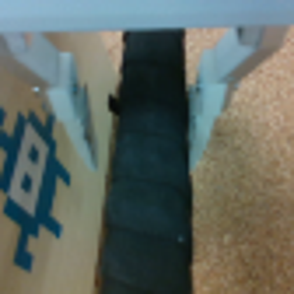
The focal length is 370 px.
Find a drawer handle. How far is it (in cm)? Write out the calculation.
Pixel: (148, 176)
Opposite edges: (113, 161), (187, 161)
Span in the image = 187 - 113 = 74 px
True span ≈ 2.5 cm
Depth = focal length * true span / span in the image = 370 * 2.5 / 74 = 12.5 cm
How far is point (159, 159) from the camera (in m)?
0.124
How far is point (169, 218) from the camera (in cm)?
11.3
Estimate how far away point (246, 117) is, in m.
0.318
